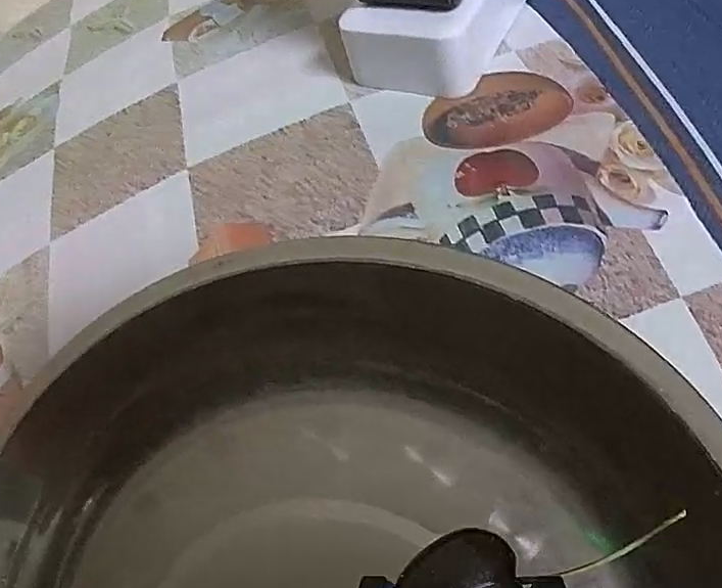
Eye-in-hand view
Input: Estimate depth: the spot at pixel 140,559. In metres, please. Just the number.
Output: 0.165
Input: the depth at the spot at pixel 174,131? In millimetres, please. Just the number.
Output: 254
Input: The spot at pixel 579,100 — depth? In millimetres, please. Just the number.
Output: 210
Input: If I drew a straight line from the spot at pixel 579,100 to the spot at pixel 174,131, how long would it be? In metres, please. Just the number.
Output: 0.161
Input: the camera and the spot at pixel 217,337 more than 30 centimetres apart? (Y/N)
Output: N.
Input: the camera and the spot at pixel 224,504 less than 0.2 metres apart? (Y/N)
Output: Y.
